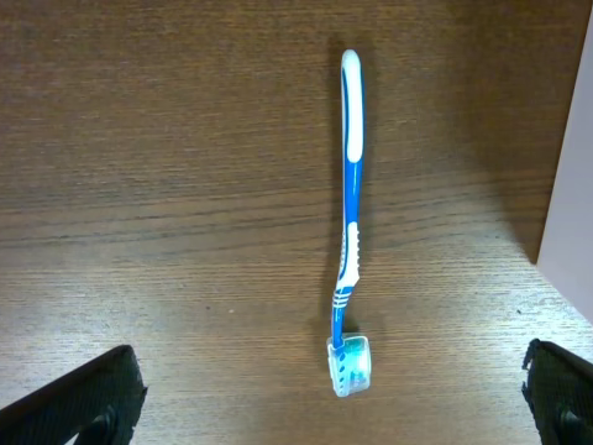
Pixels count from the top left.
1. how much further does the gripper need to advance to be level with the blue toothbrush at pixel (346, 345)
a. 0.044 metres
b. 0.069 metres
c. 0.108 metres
c. 0.108 metres
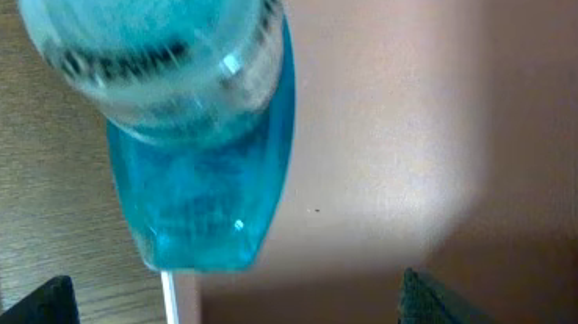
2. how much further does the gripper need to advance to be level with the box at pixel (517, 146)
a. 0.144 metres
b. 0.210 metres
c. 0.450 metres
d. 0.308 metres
a. 0.144 metres
